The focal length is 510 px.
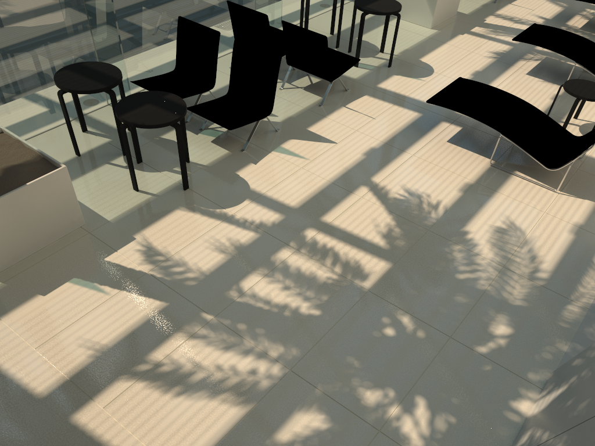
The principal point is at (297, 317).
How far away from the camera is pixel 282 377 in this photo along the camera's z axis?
12.8 feet

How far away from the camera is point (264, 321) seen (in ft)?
14.0

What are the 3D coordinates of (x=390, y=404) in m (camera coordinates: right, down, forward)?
(0.69, 0.65, 3.80)

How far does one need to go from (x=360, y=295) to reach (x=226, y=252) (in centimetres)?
133

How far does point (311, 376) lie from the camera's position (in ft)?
12.9

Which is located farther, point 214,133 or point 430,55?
point 430,55

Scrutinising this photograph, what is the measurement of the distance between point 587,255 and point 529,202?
35.9 inches

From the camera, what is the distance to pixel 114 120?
6213 mm

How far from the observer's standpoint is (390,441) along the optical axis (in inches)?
142

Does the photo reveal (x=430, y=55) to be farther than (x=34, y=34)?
Yes

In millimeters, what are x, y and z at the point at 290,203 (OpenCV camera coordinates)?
(-76, -1197, 5332)

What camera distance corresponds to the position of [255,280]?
457 cm

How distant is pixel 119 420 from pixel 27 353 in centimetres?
100

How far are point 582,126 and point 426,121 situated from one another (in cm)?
214

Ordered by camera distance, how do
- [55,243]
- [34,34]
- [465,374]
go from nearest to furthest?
[465,374] < [55,243] < [34,34]

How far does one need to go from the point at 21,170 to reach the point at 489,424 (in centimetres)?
439

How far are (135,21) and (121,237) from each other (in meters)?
3.16

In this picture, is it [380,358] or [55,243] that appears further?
[55,243]

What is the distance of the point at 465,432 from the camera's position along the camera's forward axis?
3.68 metres

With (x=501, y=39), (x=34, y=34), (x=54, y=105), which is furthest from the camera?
(x=501, y=39)

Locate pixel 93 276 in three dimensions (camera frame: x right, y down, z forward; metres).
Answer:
(-1.81, -0.36, 4.48)

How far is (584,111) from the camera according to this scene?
23.3ft

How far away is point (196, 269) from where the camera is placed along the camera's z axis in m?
4.62
